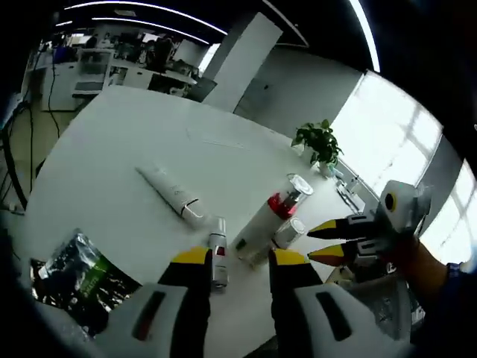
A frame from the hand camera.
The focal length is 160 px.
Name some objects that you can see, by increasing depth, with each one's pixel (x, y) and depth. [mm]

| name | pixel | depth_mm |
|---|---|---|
| small white bottle | [218, 242] | 223 |
| white squeeze tube | [187, 205] | 251 |
| green potted plant | [320, 143] | 1031 |
| white cabinet | [141, 78] | 1488 |

